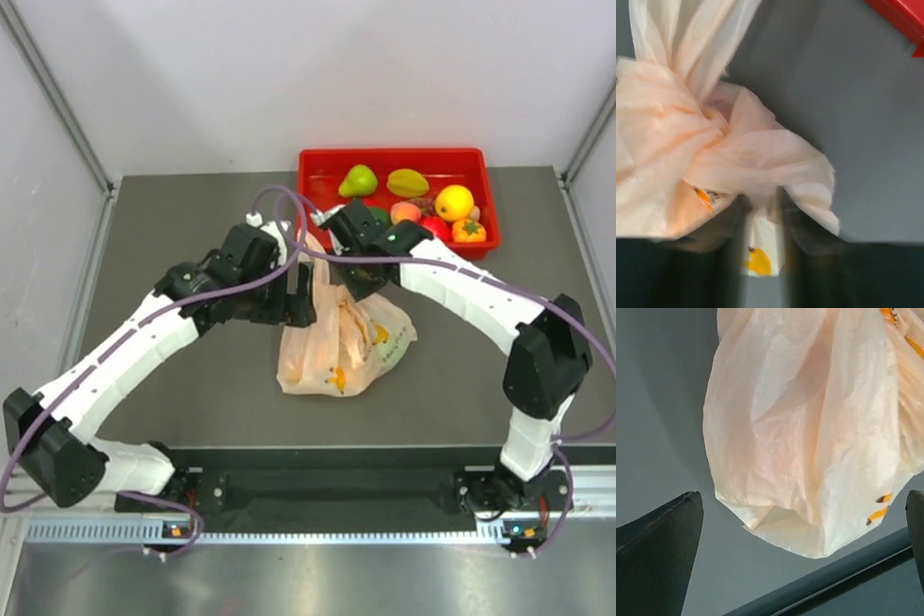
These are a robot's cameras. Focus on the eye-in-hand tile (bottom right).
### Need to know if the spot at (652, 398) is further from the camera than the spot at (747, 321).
Yes.

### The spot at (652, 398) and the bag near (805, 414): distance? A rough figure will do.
Somewhere around 15 centimeters.

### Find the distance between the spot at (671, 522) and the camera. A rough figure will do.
It's roughly 12 centimeters from the lens.

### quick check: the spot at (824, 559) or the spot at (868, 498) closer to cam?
The spot at (868, 498), by the look of it.

